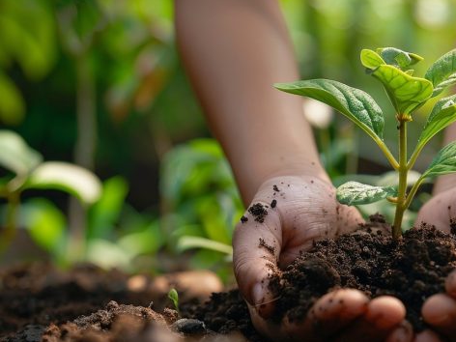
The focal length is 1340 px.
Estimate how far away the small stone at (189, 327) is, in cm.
77.0
